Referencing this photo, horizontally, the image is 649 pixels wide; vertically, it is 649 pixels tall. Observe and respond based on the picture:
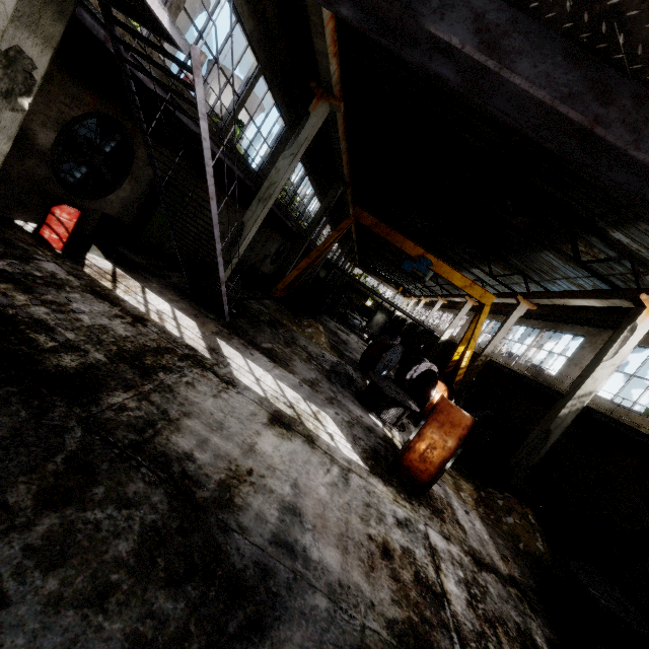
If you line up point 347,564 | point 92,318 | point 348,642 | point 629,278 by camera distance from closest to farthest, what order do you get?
point 348,642 < point 347,564 < point 92,318 < point 629,278

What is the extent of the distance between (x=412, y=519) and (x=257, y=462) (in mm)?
3305

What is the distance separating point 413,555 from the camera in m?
5.09

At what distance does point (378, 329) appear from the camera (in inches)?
719

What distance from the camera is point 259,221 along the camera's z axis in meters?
11.4

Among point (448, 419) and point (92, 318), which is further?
point (448, 419)

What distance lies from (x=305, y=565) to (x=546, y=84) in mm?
4540

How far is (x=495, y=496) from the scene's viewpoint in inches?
350

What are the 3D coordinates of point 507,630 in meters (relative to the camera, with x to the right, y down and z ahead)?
(2.73, 4.56, 4.84)

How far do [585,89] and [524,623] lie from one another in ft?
24.3

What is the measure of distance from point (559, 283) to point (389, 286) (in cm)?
5137

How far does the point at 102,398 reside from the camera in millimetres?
4133

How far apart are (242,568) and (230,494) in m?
0.89

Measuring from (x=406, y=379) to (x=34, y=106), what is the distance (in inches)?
618

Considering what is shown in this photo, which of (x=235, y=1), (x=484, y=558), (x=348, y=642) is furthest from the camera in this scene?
(x=235, y=1)

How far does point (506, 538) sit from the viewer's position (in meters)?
7.86

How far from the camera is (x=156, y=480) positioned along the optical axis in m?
3.54

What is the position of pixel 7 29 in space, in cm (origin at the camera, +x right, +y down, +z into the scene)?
(-320, -298, 328)

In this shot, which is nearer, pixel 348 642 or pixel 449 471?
pixel 348 642

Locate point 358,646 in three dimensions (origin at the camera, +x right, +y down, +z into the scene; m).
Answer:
(0.34, 3.21, 3.24)

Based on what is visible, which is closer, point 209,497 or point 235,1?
point 209,497

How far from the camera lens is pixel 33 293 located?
524 cm

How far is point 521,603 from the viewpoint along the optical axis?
225 inches
